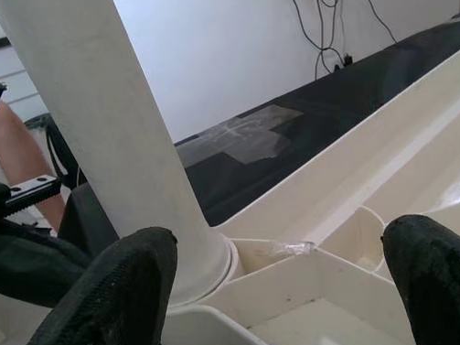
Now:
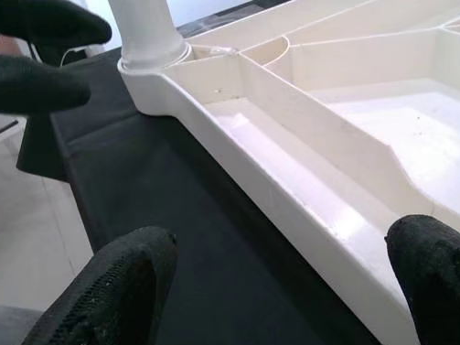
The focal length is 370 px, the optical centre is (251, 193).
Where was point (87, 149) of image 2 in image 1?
hidden
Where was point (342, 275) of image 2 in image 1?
out of view
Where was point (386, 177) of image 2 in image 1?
out of view
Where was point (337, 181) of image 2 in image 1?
hidden
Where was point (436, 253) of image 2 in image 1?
on the gripper
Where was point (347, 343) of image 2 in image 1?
out of view
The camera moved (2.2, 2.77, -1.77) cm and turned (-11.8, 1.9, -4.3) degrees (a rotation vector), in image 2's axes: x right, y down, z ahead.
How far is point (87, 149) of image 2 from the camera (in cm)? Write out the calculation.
Same point in image 1: hidden, so can't triangulate
Depth ≈ 27.6 cm
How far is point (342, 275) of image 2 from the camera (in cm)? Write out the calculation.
Same point in image 1: out of view, so can't triangulate
Depth ≈ 14.6 cm
